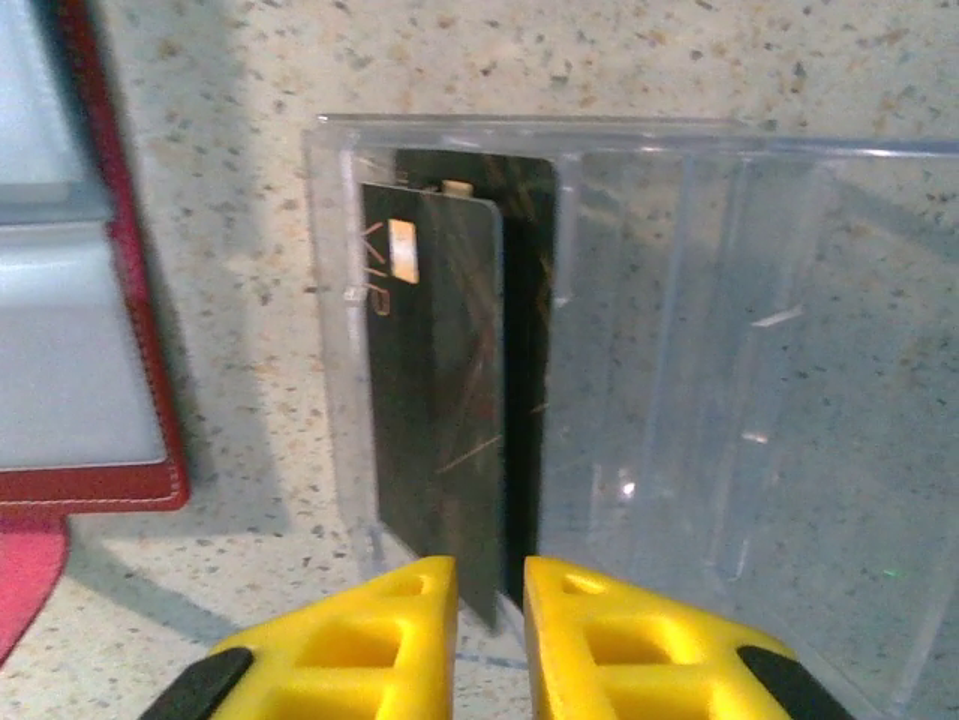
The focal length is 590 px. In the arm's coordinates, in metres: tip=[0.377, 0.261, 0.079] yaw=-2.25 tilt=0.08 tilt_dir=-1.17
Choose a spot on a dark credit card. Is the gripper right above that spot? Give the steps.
Dark credit card: pixel (436, 390)
Where the gripper would land: (486, 518)
Offset right in the picture ≈ -0.008 m
Offset up in the picture ≈ 0.022 m
Picture right, in the arm's axes = (cos(yaw), sin(yaw)) = (cos(-2.25), sin(-2.25)) = (-0.628, -0.778)
Picture up, in the arm's axes = (-sin(yaw), cos(yaw)) = (0.778, -0.628)
Move = offset right × picture right + offset up × picture up = -0.008 × (-0.628, -0.778) + 0.022 × (0.778, -0.628) = (0.022, -0.008) m
Goal = tip + move = (0.377, 0.261) + (0.022, -0.008) = (0.399, 0.253) m
Length of the move = √(0.022² + (-0.008)²) = 0.023 m
Lined up (within 0.02 m)? 0.023 ≥ 0.02, so no
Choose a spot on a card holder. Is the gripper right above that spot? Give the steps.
Card holder: pixel (152, 377)
Where the gripper would land: (486, 518)
Offset right in the picture ≈ -0.080 m
Offset up in the picture ≈ 0.011 m
Picture right, in the arm's axes = (cos(yaw), sin(yaw)) = (cos(-2.25), sin(-2.25)) = (-0.628, -0.778)
Picture up, in the arm's axes = (-sin(yaw), cos(yaw)) = (0.778, -0.628)
Move = offset right × picture right + offset up × picture up = -0.080 × (-0.628, -0.778) + 0.011 × (0.778, -0.628) = (0.059, 0.055) m
Goal = tip + move = (0.377, 0.261) + (0.059, 0.055) = (0.436, 0.316) m
Length of the move = √(0.059² + 0.055²) = 0.081 m
Lined up (within 0.02 m)? 0.081 ≥ 0.02, so no
